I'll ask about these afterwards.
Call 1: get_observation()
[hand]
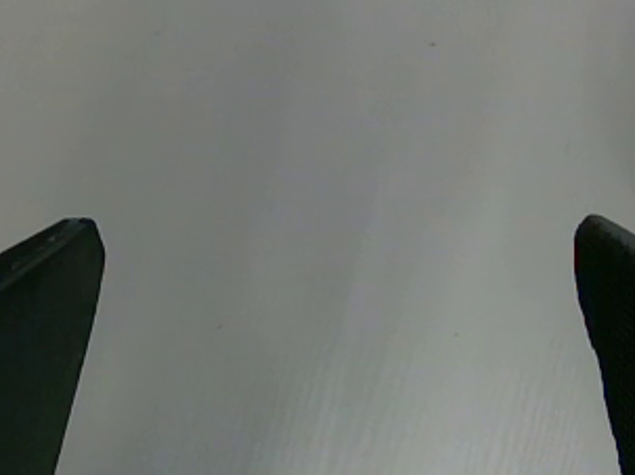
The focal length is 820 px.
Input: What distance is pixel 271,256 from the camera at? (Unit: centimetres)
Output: 39cm
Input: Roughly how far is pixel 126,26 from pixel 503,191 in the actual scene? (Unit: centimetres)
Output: 20cm
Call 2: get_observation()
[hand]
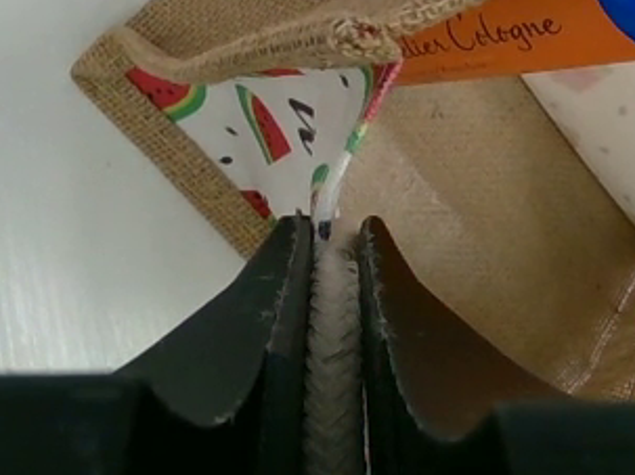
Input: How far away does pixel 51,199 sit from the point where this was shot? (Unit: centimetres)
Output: 25cm
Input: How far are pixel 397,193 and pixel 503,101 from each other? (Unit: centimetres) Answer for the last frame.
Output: 6cm
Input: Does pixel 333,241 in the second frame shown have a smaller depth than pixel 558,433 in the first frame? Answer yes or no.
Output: Yes
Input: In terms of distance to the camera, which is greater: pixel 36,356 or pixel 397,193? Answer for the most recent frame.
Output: Pixel 397,193
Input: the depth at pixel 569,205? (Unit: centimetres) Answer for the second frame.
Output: 33cm
